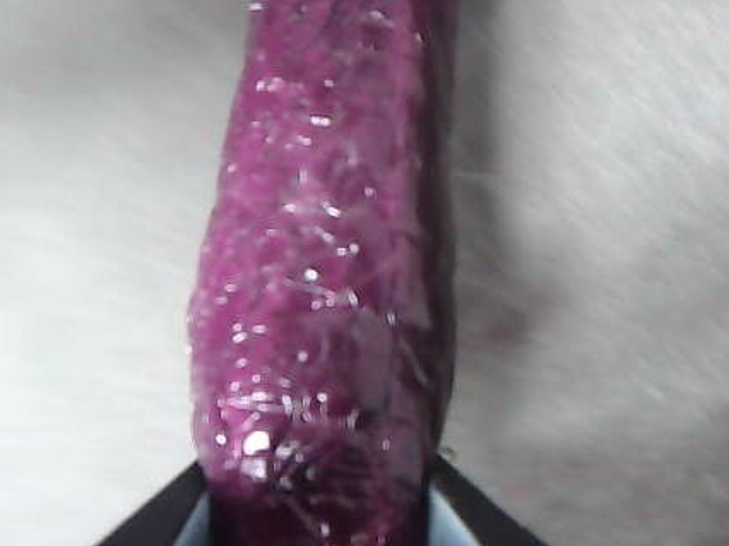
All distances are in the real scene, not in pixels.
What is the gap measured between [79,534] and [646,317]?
12.7cm

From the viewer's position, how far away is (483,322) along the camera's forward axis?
0.160 m

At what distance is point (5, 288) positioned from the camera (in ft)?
0.546

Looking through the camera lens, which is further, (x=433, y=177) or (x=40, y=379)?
(x=40, y=379)

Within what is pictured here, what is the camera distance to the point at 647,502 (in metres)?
0.155

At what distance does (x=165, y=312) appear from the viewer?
164 mm

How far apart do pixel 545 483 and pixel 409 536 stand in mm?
57

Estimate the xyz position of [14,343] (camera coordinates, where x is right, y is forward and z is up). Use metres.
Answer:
(-0.077, 0.165, -0.015)

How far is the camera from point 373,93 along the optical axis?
119 mm

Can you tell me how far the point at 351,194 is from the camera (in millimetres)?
114

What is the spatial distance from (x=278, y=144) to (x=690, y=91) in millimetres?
92

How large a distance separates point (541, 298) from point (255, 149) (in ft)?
0.233

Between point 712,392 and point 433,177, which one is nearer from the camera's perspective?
point 433,177

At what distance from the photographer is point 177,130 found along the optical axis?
0.549ft

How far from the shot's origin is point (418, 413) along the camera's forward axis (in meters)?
0.110

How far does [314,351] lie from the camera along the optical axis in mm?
105

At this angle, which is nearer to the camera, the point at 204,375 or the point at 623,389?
the point at 204,375

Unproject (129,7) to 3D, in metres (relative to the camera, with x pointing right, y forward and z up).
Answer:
(-0.051, 0.170, 0.058)

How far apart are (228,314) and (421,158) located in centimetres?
3.8

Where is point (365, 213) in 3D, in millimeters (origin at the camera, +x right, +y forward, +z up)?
(0, 113, 9)

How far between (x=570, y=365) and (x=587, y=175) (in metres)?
0.039
